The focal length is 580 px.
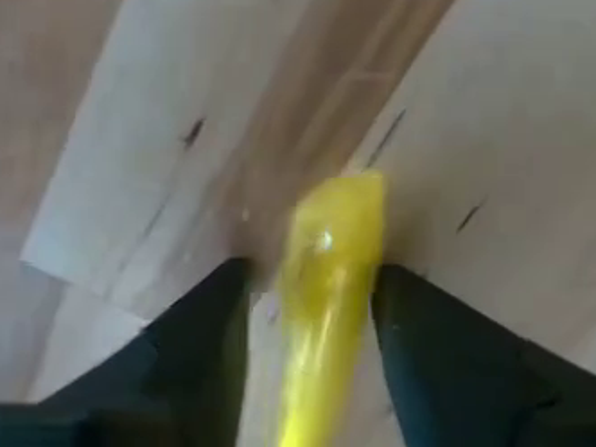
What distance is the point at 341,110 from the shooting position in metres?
0.089

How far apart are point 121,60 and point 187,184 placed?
2.3 centimetres

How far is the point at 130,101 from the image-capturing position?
3.51 inches

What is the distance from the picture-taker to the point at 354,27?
0.272ft

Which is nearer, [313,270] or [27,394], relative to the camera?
[313,270]

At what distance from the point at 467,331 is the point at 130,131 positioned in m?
0.059

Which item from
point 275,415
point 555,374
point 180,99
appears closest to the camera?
point 555,374

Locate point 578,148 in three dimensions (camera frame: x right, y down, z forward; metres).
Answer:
(0.043, -0.012, 0.091)

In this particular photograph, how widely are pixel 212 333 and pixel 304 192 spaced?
0.031 m

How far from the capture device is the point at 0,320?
112mm

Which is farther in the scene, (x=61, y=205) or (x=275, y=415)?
(x=275, y=415)

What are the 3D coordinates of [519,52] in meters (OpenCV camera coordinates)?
(0.032, -0.025, 0.084)

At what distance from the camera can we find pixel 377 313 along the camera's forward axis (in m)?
0.105

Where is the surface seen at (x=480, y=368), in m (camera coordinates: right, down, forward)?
(0.021, 0.017, 0.070)

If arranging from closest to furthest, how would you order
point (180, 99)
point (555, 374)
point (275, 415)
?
point (555, 374) < point (180, 99) < point (275, 415)

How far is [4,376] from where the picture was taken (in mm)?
119

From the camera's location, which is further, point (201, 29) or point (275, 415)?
point (275, 415)

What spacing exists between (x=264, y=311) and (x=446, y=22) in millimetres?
58

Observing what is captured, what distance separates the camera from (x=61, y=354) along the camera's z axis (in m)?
0.116

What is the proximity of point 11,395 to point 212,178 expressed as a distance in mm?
70

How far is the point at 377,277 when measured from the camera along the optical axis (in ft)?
0.345

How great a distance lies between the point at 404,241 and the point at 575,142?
3.1cm

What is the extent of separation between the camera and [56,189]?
0.097 m
